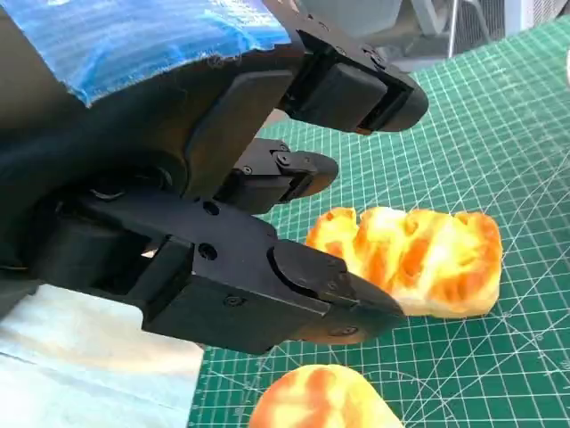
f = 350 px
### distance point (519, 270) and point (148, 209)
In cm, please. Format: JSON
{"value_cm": 21}

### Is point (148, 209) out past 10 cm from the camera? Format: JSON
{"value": false}

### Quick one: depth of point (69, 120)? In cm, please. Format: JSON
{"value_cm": 5}

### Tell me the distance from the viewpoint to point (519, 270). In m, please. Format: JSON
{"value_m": 0.20}

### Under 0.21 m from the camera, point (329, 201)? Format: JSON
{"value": false}

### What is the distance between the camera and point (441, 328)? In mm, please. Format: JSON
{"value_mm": 196}

